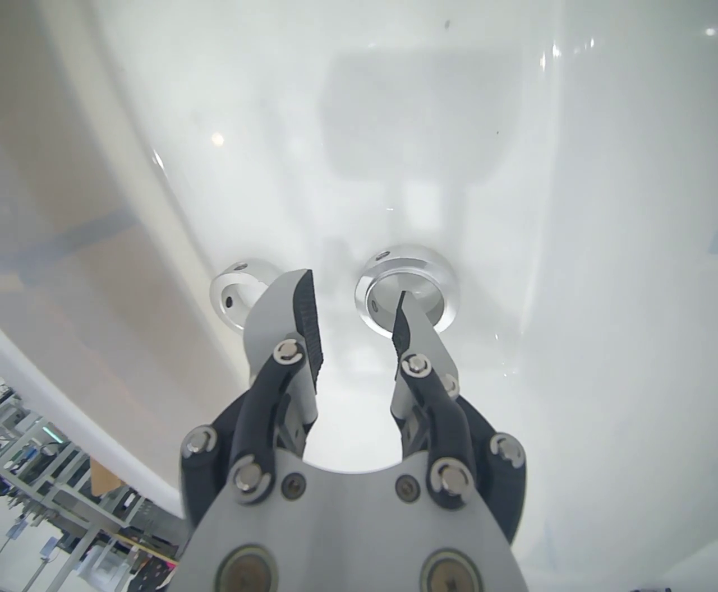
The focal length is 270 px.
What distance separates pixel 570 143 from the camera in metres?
0.090

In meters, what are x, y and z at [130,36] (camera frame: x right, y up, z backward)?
(-0.095, 0.114, -0.102)

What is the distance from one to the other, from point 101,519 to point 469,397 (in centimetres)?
436.2

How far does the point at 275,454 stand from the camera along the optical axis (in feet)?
0.213

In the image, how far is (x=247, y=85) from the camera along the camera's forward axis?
105 millimetres

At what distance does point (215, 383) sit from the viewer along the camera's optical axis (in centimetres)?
20.2

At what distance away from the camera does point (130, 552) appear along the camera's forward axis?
2.778m

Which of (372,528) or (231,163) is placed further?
(231,163)

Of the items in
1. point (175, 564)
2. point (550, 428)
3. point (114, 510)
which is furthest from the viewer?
point (114, 510)

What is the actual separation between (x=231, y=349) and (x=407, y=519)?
185 mm

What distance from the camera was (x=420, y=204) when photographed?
11.6 centimetres

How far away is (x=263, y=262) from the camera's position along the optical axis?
0.154 m

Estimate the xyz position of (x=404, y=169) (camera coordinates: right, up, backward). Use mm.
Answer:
(22, 54, -110)

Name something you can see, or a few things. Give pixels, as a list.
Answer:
- metal ring (415, 258)
- clear tray (169, 185)

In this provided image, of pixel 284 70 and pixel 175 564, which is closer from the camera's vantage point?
pixel 284 70

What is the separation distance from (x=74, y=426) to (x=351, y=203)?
0.148m

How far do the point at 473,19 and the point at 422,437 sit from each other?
5.10 inches

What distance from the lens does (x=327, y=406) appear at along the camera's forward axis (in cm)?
22.0
